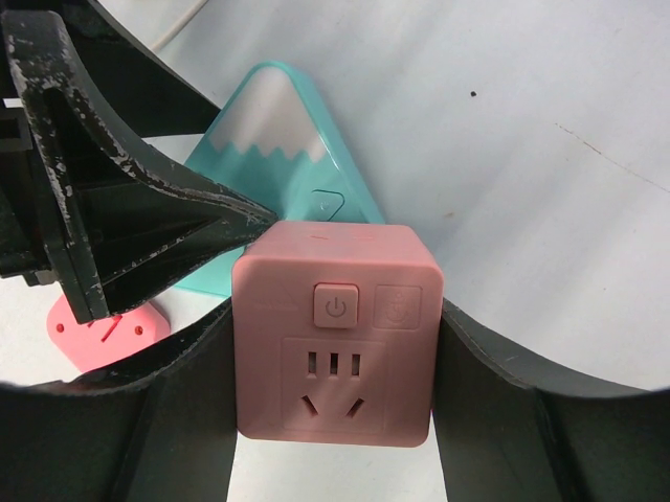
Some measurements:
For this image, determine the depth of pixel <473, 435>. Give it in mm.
I'd say 88 mm.
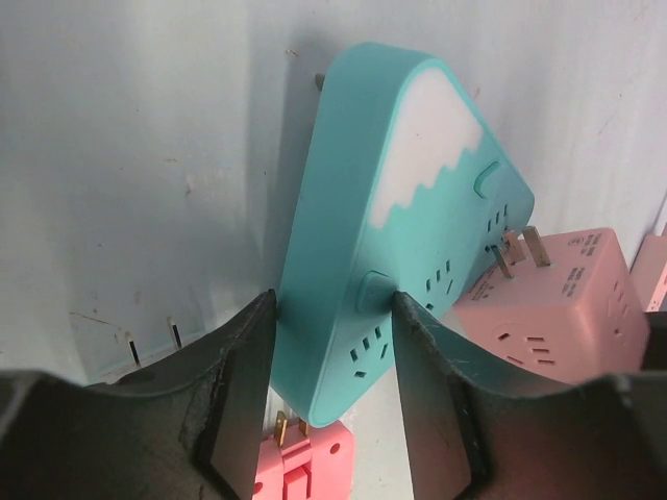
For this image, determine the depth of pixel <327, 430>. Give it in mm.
I'd say 188 mm.
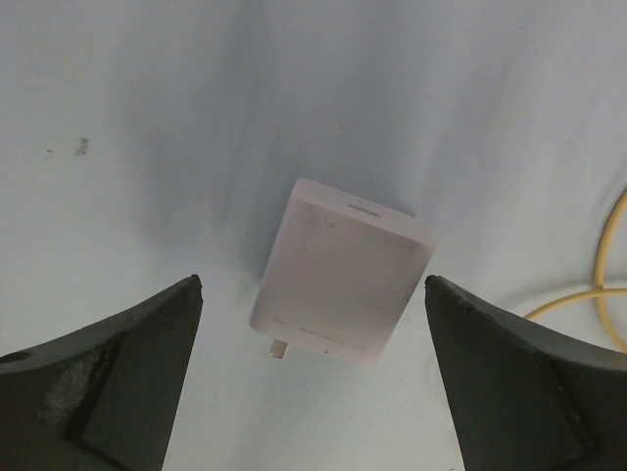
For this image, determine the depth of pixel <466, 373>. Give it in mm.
I'd say 107 mm.
